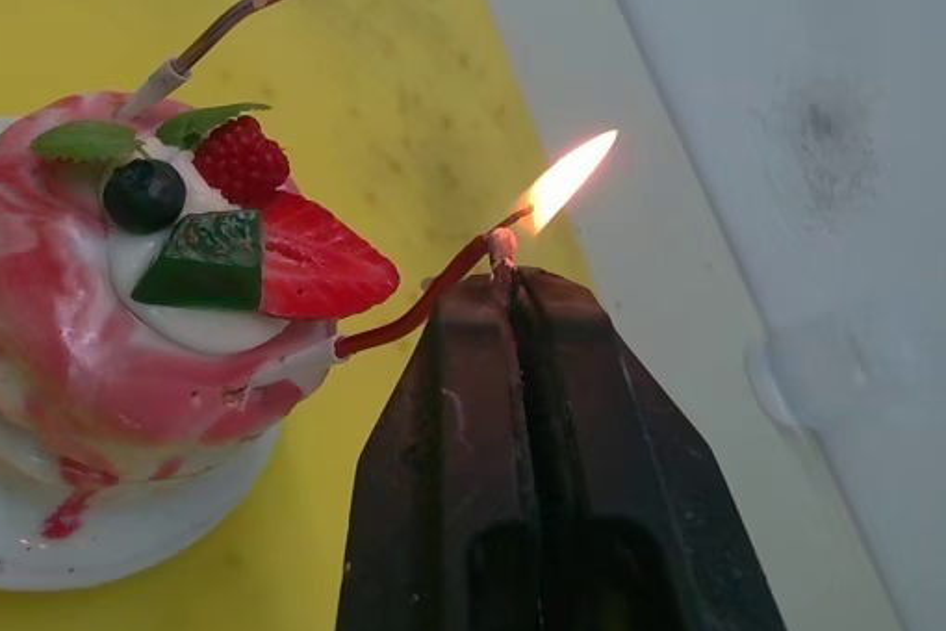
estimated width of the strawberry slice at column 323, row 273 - 2.3 centimeters
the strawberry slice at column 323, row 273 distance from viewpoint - 13.7 centimeters
